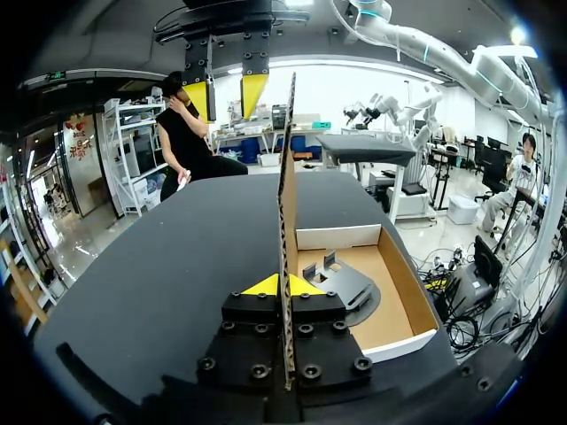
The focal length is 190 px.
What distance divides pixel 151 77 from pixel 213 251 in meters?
4.640

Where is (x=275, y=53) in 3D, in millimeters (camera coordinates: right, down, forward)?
(-222, -3766, 3408)

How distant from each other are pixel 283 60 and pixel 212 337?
513.3 cm

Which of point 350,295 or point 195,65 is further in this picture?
point 350,295

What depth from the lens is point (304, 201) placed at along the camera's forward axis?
1.516 ft

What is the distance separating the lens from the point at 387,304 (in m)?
0.179

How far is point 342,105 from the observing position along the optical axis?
4076 millimetres

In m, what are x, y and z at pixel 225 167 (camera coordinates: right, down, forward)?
(-0.422, -0.286, 1.260)

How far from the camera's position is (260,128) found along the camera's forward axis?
4.340m

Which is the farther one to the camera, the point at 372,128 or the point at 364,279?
the point at 372,128

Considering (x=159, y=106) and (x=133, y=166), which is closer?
(x=133, y=166)

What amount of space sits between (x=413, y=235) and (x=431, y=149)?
39.10 inches

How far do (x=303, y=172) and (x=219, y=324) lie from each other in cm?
60.8

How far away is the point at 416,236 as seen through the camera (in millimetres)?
1418

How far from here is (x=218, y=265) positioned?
0.275 m

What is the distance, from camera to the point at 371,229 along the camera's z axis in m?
0.268

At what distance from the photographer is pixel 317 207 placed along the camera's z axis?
1.393 feet

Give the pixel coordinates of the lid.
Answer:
(288, 177)
